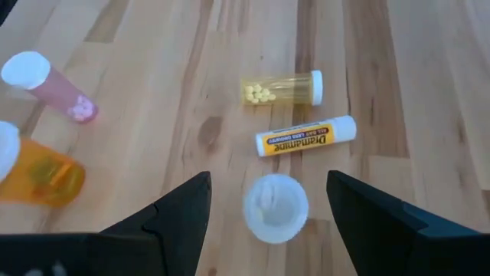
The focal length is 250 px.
Operator: Which side should I shove the round cap at pixel (x=26, y=69) from, left or right, so it slides out of the frame across the closer side edge?
Robot: right
Operator: From the camera's view, which way should the round cap at pixel (x=26, y=69) be slid if it is meant to get closer to the small yellow bottle at pixel (x=296, y=88) sideways: right or left?
Robot: right
